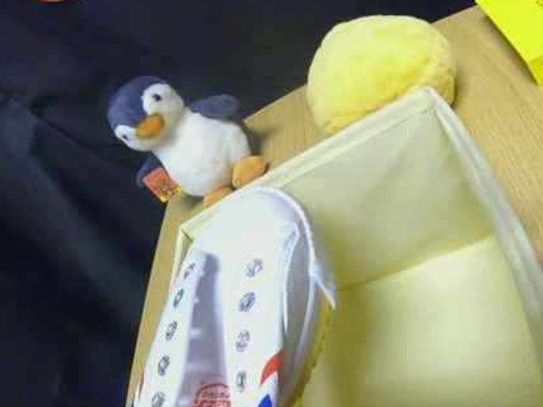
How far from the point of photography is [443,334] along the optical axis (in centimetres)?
27.8

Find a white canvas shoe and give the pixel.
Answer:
(231,306)

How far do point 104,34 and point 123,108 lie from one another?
1.093 ft

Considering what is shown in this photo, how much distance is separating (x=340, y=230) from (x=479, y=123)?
229 millimetres

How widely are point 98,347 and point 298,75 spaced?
0.80 metres

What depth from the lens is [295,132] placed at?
59.8 centimetres

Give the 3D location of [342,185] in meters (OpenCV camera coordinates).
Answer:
(0.043, -0.013, 0.252)

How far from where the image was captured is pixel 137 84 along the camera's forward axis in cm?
50.2

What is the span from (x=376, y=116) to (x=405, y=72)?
18.0 cm

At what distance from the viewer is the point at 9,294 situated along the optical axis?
2.458 feet

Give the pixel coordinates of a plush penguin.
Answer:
(185, 139)

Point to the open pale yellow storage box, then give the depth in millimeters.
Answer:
(525, 281), 130 millimeters

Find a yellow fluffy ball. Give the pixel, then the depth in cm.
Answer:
(378, 69), 37.3 cm

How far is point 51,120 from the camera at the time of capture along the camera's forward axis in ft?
2.73

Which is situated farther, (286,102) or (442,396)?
(286,102)

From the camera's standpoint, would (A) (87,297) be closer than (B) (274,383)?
No

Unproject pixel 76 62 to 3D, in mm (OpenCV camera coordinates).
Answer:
(-395, -345, 761)

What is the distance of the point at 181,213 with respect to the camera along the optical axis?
2.229ft

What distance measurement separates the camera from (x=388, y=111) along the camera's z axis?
0.22 meters

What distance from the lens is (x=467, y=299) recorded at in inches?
11.14

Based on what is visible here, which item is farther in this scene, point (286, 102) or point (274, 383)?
point (286, 102)
